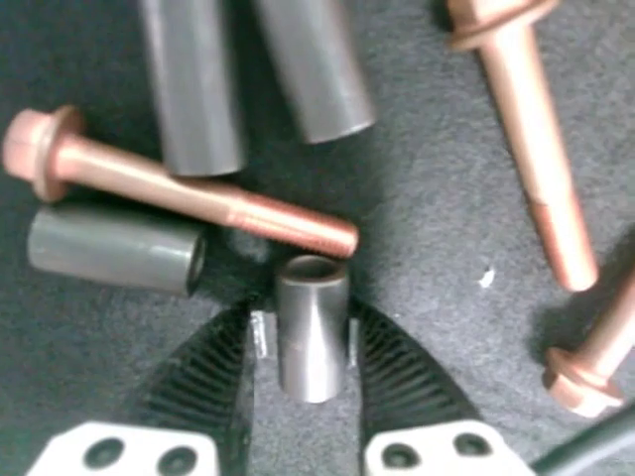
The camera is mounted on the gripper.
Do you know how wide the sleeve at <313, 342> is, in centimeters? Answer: 1.9 cm
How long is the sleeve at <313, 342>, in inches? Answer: 1.6 in
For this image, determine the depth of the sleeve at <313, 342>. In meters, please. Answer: 0.118 m
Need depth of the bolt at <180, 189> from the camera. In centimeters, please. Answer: 11.9 cm
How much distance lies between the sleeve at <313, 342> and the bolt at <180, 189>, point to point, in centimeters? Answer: 5.3 cm
